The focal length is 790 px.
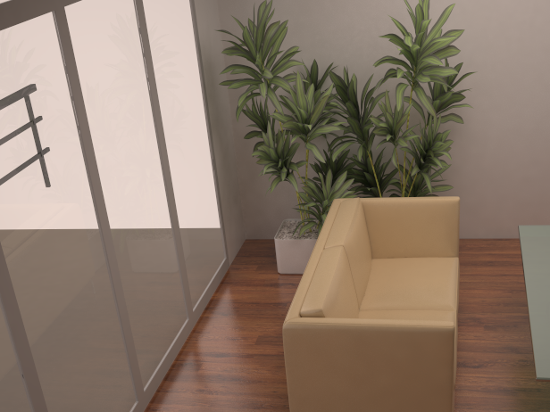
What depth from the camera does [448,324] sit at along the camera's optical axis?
389cm

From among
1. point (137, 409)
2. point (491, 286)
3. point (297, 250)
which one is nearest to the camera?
point (137, 409)

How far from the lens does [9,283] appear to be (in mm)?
3344

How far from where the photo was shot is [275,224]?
23.0 feet

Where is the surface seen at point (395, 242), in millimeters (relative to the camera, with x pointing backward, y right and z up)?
(-5553, 834, -256)

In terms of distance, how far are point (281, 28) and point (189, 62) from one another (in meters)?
0.69

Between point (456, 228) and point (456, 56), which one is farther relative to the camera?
point (456, 56)

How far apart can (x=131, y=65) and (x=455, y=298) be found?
2.42m

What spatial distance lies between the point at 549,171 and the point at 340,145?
1694 millimetres

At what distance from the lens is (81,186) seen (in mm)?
4051

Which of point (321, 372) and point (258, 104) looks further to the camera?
point (258, 104)

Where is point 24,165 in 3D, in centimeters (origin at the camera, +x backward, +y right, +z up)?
(-352, -112, 18)

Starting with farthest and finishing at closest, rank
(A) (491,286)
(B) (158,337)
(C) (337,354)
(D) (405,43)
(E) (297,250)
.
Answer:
(E) (297,250), (A) (491,286), (D) (405,43), (B) (158,337), (C) (337,354)

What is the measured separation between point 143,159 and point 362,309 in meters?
1.64

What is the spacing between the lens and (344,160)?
6385 mm

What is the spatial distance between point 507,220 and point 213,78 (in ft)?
8.64

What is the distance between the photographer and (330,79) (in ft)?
21.2

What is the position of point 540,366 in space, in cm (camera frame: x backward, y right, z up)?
(-389, 131, -79)

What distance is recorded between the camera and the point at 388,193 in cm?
670

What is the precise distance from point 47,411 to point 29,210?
0.96m

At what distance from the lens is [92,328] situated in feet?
13.5

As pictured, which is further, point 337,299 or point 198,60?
point 198,60

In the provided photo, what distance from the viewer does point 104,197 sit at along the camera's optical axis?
4314 mm
